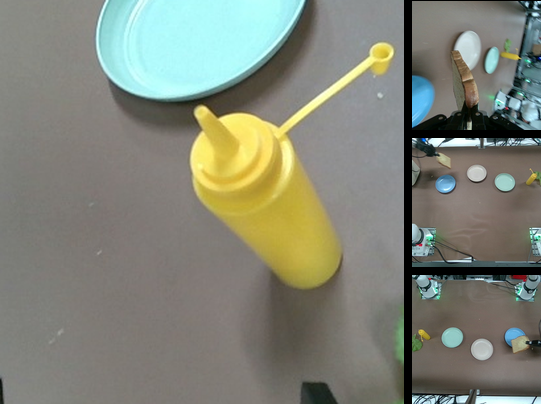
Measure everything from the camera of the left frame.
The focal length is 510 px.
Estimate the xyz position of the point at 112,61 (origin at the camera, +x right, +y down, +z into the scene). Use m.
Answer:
(-0.081, -0.128, 0.465)

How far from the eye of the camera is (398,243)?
32.4 centimetres

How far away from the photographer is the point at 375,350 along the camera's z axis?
30.4 cm

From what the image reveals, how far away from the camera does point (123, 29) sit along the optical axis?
48.7cm

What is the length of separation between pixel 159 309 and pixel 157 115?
169 millimetres

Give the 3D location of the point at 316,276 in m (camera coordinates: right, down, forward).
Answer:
(0.070, 0.046, 0.316)

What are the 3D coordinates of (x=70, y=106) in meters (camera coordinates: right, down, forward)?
(-0.126, -0.092, 0.488)

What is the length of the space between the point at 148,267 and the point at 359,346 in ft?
0.527

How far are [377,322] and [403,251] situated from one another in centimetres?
4.8

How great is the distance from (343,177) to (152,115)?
0.580 ft

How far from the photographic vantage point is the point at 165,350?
35.4 cm

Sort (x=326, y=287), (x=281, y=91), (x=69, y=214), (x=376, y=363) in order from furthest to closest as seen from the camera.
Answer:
(x=69, y=214) → (x=281, y=91) → (x=326, y=287) → (x=376, y=363)

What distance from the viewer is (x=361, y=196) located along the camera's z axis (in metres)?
0.346

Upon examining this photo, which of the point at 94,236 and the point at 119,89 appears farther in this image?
the point at 119,89

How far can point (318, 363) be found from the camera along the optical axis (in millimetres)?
313

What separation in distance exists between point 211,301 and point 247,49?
20.9cm

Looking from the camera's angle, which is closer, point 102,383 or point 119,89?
point 102,383

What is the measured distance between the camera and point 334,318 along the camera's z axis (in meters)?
0.320

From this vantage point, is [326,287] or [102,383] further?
[102,383]

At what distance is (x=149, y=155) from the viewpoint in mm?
428

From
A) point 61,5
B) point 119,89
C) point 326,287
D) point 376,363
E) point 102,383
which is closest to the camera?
point 376,363

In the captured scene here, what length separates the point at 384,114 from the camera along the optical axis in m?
0.362

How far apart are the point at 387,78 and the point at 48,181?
29.6cm
